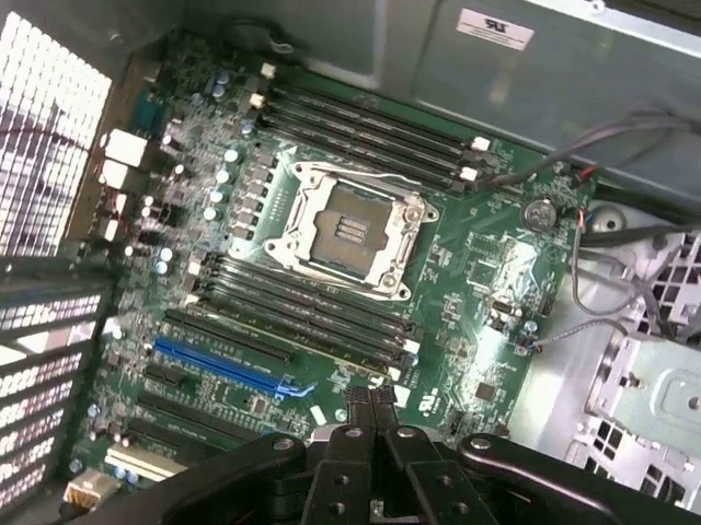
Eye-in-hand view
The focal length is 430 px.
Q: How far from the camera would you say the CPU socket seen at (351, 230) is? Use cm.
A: 29.0 cm
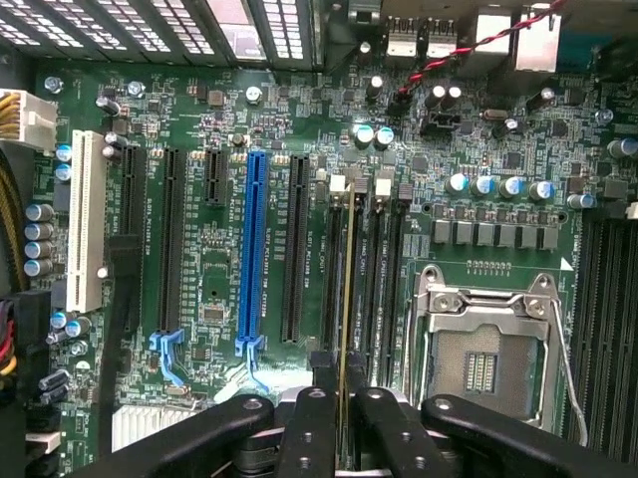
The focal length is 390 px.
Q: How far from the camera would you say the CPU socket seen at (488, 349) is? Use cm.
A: 19.3 cm
